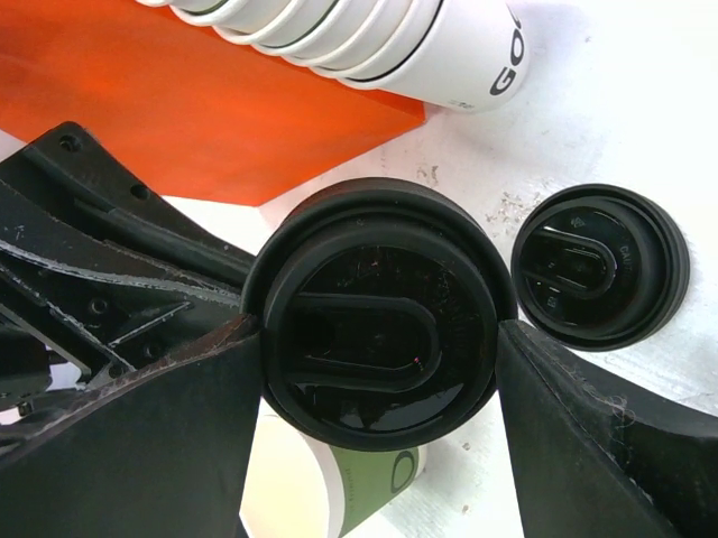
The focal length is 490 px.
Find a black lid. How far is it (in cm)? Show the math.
Location: (600, 251)
Opposite edges: (538, 207), (660, 328)
Size in the image = sqrt((660 - 538)^2 + (328 - 207)^2) = 172 px
Physical size ≈ 8.5 cm
Depth = focal length * physical size / size in the image = 490 * 8.5 / 172 = 24.2 cm
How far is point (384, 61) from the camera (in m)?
0.21
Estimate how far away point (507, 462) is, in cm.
30.8
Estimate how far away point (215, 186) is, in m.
0.40
